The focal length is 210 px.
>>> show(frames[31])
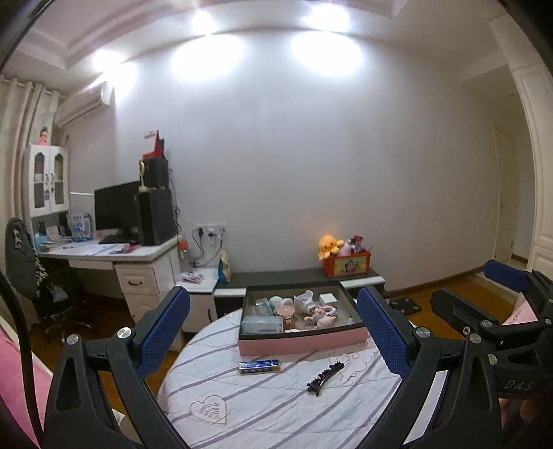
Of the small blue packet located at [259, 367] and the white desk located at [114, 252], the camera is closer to the small blue packet.
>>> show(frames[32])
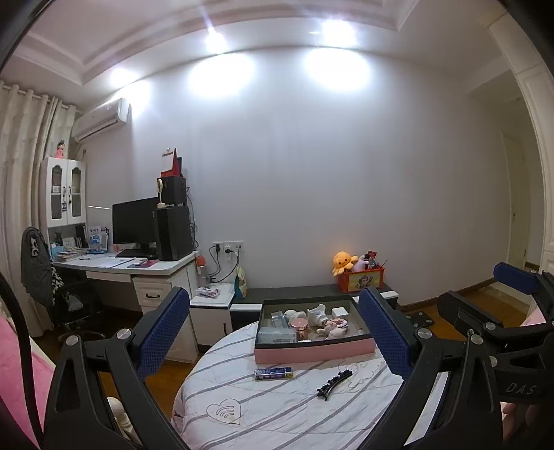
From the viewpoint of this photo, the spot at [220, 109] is 1523mm away.
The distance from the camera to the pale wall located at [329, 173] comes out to 1534mm.
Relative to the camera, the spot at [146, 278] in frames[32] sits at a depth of 1099mm.
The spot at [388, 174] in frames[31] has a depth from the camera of 1526mm.
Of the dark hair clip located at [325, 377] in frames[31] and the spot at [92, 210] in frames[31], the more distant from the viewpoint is the spot at [92, 210] in frames[31].
